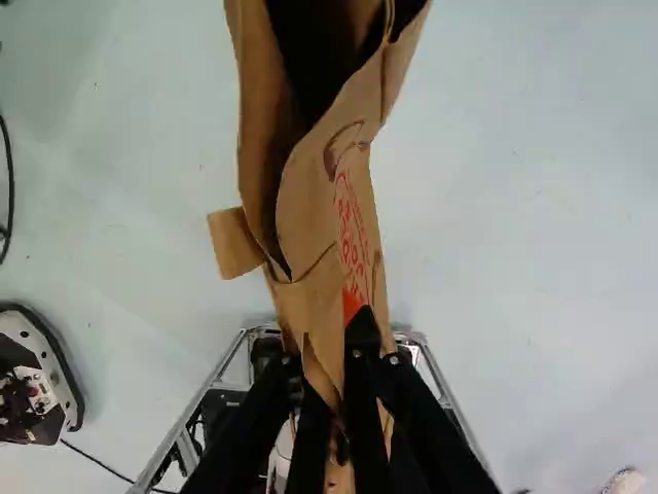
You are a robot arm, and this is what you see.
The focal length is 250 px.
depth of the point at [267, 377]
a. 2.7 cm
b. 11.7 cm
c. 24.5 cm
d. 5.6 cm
b
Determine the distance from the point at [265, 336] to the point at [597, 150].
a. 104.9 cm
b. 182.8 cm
a
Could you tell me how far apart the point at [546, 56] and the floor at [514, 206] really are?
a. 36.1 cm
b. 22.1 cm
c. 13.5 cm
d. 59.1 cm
a
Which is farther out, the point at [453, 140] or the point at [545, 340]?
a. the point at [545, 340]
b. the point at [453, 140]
a
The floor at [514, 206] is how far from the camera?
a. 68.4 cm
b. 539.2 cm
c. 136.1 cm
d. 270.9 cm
a
